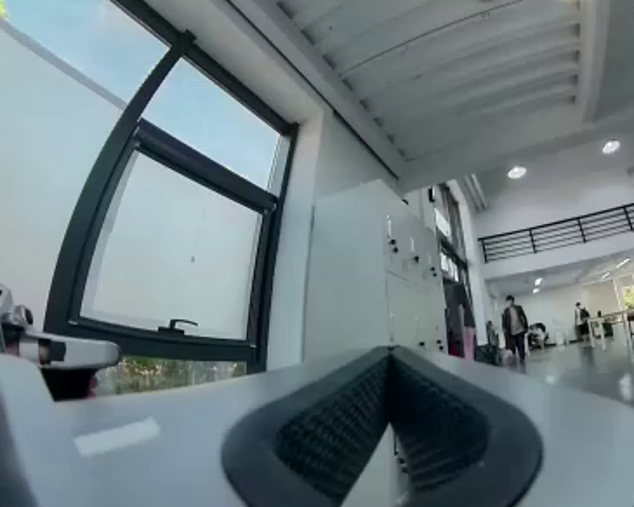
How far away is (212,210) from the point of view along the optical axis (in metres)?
1.340

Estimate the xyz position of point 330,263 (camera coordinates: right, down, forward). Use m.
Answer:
(0.063, 0.045, 1.235)

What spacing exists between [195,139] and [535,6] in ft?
7.089

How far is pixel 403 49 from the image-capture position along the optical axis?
1.365 m

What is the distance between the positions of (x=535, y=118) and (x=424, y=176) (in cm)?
120.0

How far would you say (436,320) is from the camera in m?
1.474

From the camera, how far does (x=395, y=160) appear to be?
237.0 cm

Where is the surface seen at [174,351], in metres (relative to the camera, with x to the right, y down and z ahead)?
(-0.604, 0.408, 1.078)

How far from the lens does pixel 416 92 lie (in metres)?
1.693

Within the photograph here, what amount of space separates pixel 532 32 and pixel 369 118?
1.416 metres

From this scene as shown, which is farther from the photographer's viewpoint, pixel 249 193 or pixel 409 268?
pixel 249 193

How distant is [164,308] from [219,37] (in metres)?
1.415

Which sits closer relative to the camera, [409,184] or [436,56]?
[436,56]

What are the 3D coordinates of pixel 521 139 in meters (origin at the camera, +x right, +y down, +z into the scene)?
(1.724, -0.976, 1.651)

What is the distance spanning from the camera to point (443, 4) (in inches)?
39.35

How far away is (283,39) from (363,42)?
0.528m

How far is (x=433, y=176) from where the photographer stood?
2.293 m

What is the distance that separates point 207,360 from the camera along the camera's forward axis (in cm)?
118.3

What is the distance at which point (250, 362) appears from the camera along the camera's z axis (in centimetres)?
135.1

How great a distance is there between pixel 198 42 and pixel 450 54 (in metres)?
1.612

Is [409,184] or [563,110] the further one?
[409,184]
